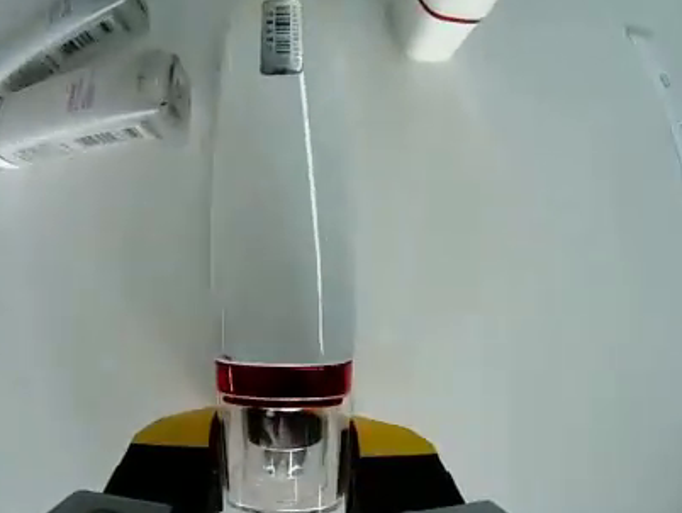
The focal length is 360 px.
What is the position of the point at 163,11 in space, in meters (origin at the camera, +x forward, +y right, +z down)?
(0.122, -0.076, -0.114)

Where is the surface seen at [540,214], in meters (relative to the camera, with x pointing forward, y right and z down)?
(0.140, 0.088, -0.017)

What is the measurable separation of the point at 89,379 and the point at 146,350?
0.032 metres

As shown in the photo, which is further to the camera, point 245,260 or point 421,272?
point 421,272

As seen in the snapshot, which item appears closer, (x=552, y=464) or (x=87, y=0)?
(x=87, y=0)

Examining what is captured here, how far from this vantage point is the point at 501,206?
0.137 metres

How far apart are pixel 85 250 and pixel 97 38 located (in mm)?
90

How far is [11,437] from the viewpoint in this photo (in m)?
0.104

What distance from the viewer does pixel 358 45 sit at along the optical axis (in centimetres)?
13.2

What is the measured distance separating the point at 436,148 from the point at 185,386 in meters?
0.132

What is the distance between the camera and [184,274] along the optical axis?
12.0 centimetres

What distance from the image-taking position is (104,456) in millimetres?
112

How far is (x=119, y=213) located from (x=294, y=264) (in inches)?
3.02

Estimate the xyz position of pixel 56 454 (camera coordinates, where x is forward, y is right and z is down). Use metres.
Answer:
(0.108, -0.127, 0.095)

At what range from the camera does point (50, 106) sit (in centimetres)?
8.5

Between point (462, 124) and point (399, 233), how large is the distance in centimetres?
5.5

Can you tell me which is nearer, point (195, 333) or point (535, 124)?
point (195, 333)

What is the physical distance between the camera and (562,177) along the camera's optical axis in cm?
14.3

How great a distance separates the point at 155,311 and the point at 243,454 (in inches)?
2.46

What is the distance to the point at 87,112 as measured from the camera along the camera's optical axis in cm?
8.7

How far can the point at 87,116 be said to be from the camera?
8.8 centimetres
